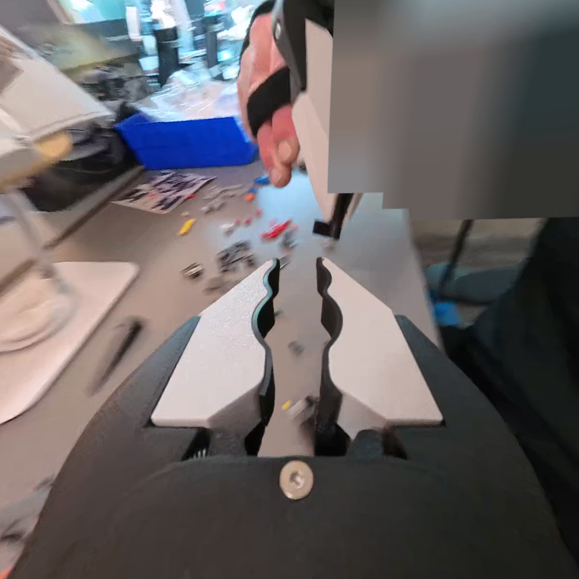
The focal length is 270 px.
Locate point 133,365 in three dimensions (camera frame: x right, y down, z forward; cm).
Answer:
(-16.1, 7.9, 29.0)

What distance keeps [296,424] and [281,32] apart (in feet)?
0.816

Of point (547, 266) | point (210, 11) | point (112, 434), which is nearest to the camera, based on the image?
point (112, 434)

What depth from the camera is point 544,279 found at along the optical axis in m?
0.235

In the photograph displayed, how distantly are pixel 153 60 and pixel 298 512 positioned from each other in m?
2.693

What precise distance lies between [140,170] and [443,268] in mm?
1282

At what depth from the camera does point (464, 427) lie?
6.0cm

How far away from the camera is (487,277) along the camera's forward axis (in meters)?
0.482

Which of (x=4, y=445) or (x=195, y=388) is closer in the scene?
(x=195, y=388)

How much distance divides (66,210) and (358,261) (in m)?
0.593

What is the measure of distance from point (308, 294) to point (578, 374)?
9.51 inches

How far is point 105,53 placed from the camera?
1.964 feet

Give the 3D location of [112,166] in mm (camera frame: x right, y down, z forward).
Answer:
(-413, -289, 662)

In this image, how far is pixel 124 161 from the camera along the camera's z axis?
2.250ft

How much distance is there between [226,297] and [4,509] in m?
0.227

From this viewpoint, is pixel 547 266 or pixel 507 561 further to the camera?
pixel 547 266

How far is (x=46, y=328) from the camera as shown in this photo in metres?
0.331

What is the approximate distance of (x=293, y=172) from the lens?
0.579 meters

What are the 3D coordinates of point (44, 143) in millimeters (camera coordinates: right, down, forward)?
(-269, -161, 313)

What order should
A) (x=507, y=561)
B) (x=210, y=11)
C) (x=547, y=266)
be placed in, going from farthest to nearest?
(x=210, y=11), (x=547, y=266), (x=507, y=561)

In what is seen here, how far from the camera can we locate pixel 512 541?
0.135ft

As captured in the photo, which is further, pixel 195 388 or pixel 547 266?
pixel 547 266

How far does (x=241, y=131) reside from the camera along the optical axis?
0.568 metres
